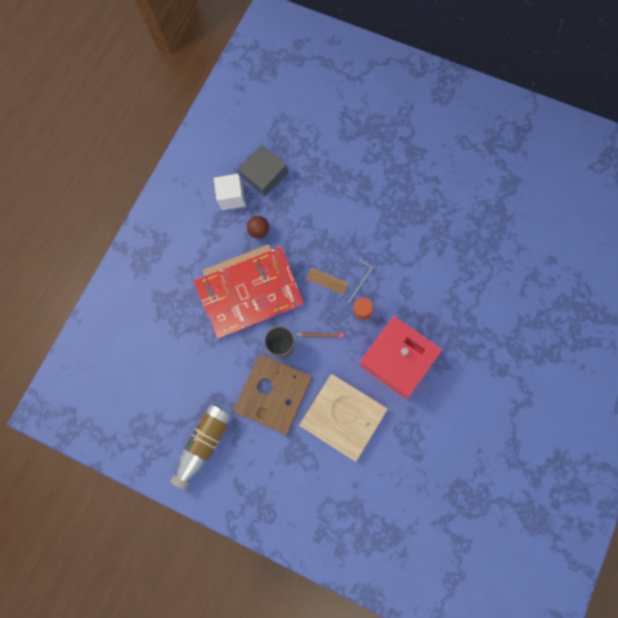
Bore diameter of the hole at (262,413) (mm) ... 20
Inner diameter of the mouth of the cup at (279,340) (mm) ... 49
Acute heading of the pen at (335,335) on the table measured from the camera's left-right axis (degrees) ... 2
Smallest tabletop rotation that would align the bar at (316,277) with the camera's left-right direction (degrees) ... 25
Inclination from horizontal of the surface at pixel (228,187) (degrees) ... 0
